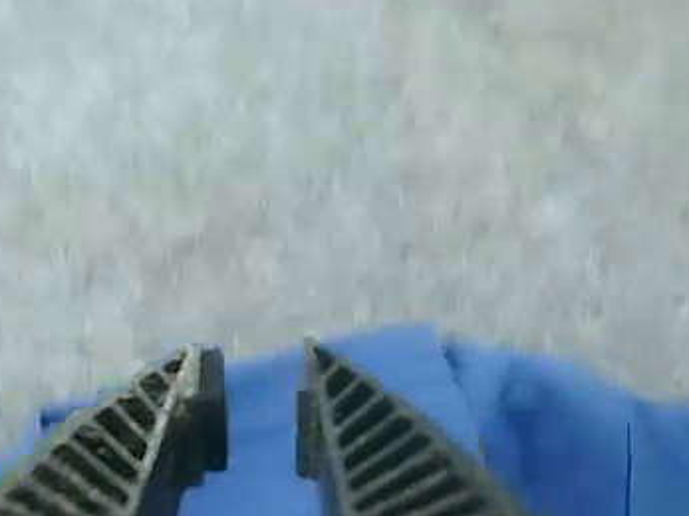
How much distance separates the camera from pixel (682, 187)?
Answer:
26.2 centimetres.
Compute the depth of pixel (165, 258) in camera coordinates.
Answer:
24.4 centimetres.
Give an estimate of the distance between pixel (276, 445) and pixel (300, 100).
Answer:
10.1 centimetres.
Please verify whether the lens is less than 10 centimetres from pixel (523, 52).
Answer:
No.
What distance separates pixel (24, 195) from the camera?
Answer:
24.8 centimetres.
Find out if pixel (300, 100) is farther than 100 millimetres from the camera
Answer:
Yes.
